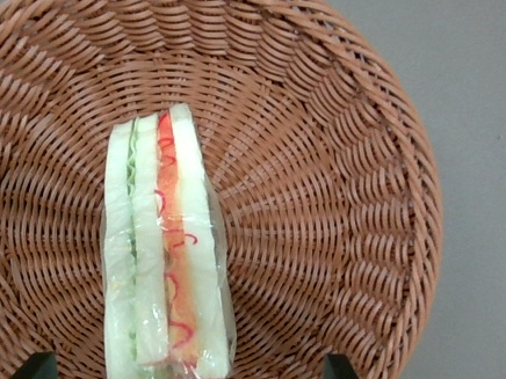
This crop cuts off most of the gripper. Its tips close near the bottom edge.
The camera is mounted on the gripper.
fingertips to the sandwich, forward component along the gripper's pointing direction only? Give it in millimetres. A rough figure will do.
About 22 mm, forward only.
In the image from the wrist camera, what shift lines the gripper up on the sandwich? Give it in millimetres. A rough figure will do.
Move 13 mm left and 23 mm up.
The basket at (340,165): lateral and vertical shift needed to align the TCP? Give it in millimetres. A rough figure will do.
82 mm right and 65 mm up to line up with the basket.
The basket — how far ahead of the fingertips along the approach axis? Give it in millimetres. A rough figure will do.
Around 123 mm to go.
